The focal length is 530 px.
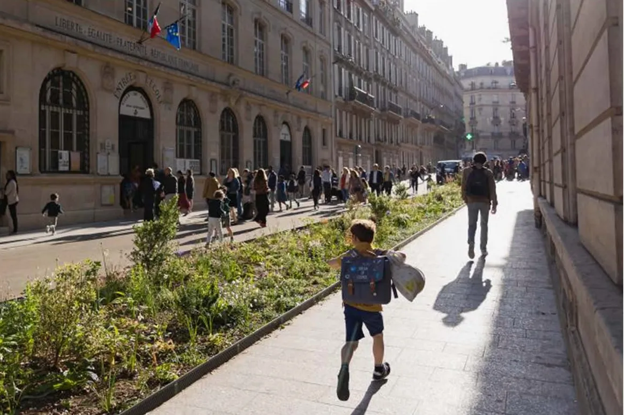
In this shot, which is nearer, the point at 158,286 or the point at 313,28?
the point at 158,286

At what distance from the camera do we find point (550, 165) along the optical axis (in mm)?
8641

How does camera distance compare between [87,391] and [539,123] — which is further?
[539,123]

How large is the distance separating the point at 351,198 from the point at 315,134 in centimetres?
2053

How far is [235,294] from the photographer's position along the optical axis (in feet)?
19.3

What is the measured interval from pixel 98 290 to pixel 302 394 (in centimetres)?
305

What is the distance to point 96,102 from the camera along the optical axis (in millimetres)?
17359

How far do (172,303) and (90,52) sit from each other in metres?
14.0

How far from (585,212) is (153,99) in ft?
60.9

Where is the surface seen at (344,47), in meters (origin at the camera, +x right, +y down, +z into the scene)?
(2.59, -12.78, 42.38)

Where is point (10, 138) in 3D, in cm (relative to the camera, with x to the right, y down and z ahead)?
(-826, -190, 1455)

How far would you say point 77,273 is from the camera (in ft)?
16.8

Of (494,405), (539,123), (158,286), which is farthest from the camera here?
(539,123)

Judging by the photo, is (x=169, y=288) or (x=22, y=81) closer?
(x=169, y=288)

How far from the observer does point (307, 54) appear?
34188 millimetres

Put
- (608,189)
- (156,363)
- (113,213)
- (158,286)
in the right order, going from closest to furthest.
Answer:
(608,189)
(156,363)
(158,286)
(113,213)

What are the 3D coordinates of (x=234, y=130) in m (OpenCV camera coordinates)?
(-3.77, -3.72, 25.67)

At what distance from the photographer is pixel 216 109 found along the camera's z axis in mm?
23719

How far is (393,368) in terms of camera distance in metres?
4.45

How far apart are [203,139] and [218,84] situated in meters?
2.61

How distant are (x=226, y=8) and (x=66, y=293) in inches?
911

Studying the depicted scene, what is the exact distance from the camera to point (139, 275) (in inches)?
249

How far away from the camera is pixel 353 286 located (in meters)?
3.90
